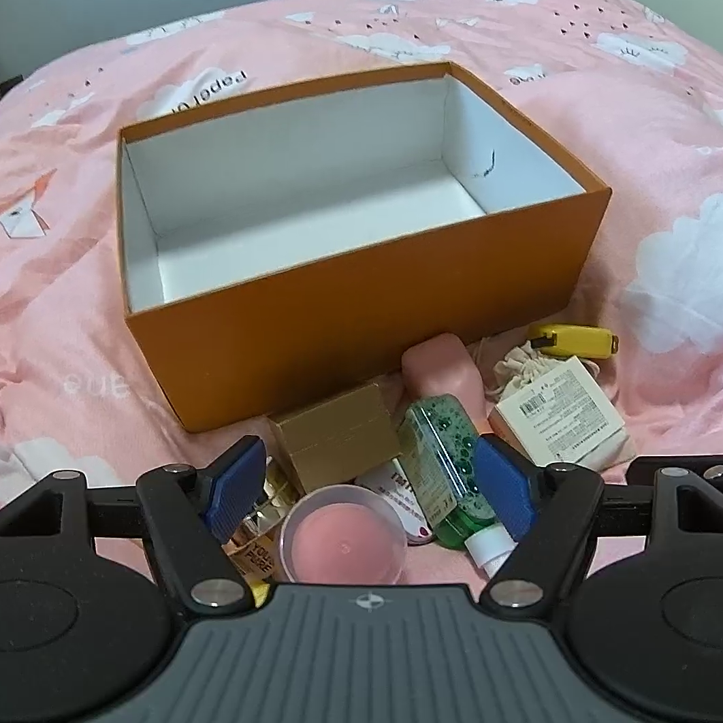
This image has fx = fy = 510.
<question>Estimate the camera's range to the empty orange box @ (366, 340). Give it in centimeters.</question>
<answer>30.4 cm</answer>
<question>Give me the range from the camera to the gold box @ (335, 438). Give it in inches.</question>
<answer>10.4 in</answer>
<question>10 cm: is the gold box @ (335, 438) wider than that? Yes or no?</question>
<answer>no</answer>
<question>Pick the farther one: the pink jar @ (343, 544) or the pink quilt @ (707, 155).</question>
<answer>the pink quilt</answer>
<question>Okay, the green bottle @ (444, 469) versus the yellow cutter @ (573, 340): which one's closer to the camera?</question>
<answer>the green bottle</answer>
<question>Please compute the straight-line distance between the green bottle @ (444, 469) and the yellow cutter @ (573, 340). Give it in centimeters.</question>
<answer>13.2 cm</answer>
